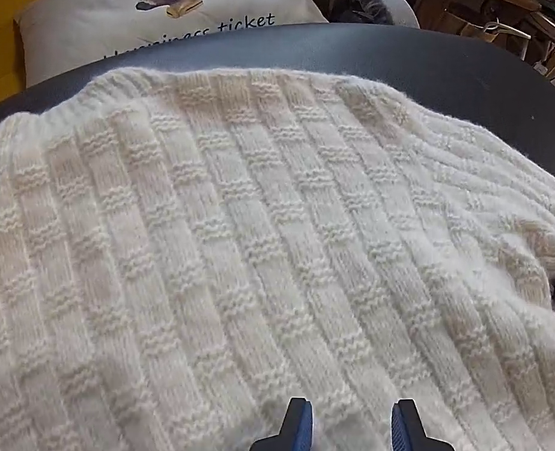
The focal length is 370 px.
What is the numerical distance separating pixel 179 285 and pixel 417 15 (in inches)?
39.83

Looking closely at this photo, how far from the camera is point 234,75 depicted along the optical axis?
21.7 cm

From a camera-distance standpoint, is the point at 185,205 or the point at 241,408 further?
the point at 185,205

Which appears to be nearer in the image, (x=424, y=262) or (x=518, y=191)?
(x=424, y=262)

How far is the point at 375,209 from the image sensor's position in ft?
0.600

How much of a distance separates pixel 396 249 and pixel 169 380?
0.374ft

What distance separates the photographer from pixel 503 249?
0.174 m

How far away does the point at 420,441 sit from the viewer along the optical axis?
0.080m

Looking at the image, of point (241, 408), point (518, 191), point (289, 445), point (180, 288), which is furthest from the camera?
point (518, 191)

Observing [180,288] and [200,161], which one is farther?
[200,161]

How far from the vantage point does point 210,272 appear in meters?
0.152

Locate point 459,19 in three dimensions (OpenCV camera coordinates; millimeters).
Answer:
(462, -619, 840)

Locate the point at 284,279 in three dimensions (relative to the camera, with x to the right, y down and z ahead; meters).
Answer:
(0.003, 0.023, 0.154)

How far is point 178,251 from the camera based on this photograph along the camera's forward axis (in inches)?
6.10

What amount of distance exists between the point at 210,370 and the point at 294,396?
33 mm

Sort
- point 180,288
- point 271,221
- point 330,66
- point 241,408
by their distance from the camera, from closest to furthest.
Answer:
point 241,408, point 180,288, point 271,221, point 330,66

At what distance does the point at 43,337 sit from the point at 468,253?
0.202m

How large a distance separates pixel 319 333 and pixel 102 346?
0.088 meters

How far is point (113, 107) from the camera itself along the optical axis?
0.636 ft

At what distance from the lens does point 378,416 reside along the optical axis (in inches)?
4.84

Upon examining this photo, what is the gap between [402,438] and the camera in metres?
0.085

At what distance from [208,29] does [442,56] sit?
1.173ft

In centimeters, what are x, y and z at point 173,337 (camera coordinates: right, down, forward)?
(-4.1, 4.1, 13.5)
